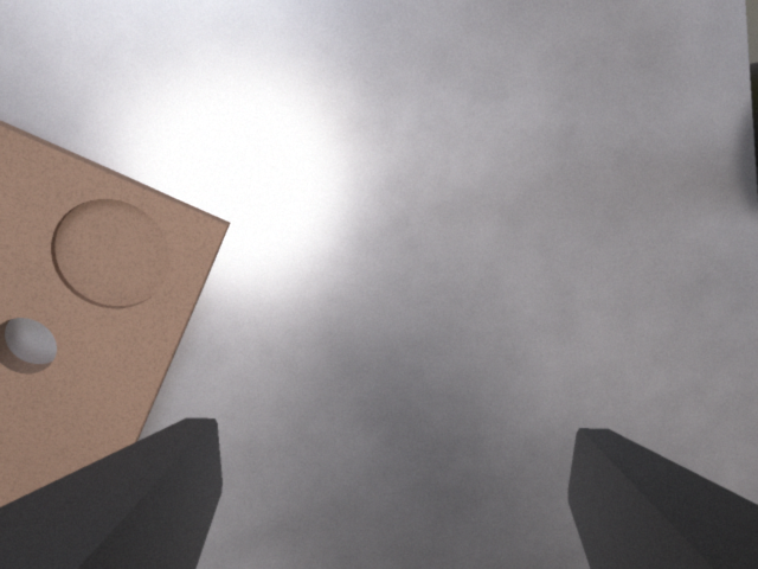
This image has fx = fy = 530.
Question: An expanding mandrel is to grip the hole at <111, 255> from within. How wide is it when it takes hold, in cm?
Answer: 4.5 centimetres.

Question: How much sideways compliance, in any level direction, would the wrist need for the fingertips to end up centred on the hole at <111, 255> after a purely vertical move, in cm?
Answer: 9.6 centimetres.

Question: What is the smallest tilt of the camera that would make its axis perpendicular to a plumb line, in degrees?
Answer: 73°.

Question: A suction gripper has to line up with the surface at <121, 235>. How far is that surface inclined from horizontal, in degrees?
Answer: 0°.

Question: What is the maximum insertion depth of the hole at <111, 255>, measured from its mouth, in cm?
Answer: 0.4 centimetres.

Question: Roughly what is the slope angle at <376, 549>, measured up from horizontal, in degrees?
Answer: 0°.

